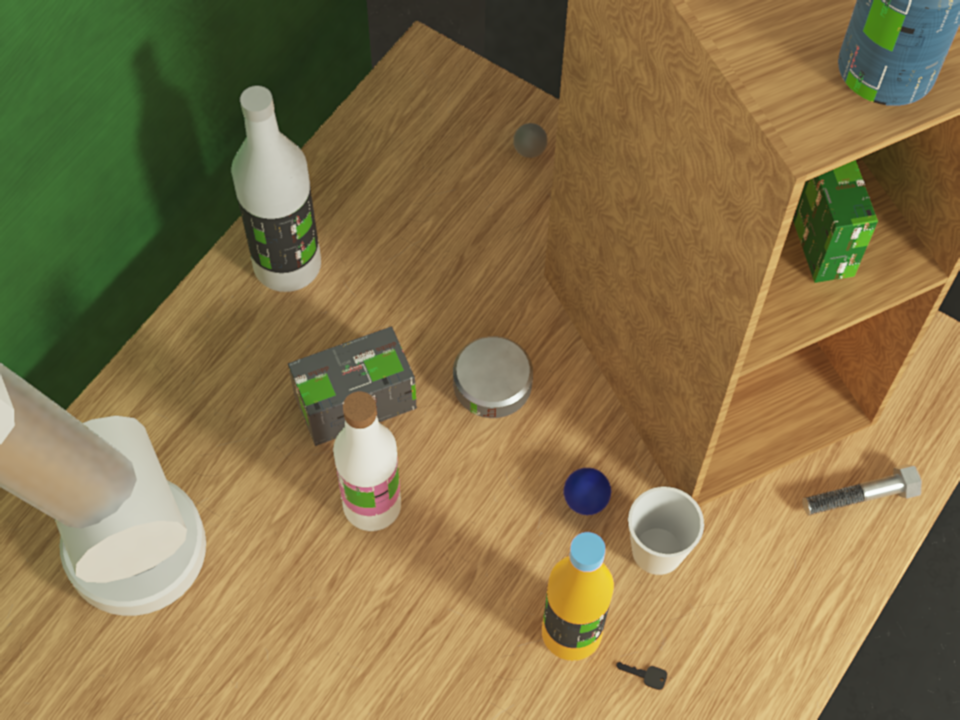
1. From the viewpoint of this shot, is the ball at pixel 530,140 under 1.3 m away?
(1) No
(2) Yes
1
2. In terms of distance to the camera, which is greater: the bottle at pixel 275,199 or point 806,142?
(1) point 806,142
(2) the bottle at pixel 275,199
2
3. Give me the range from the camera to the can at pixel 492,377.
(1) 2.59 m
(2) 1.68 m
2
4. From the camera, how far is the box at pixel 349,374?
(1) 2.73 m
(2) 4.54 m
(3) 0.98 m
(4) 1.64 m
4
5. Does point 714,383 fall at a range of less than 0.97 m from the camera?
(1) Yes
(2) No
2
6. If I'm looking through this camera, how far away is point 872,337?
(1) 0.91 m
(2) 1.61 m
2
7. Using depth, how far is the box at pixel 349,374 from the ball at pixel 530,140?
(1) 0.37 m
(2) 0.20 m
1
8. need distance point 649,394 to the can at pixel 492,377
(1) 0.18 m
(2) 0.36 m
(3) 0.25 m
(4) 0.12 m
1
